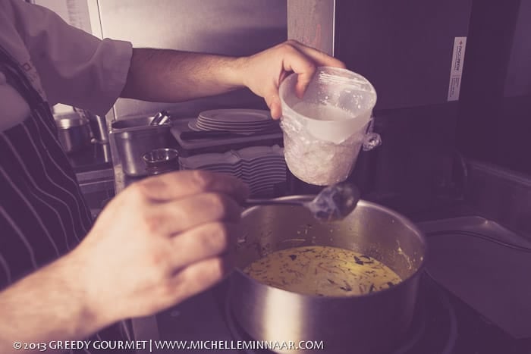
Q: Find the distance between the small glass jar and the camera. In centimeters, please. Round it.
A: 104
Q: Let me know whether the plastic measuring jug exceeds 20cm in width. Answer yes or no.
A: no
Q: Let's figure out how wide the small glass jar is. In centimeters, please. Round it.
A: 6
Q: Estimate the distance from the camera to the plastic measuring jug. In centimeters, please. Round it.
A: 73
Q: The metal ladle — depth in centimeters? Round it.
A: 71
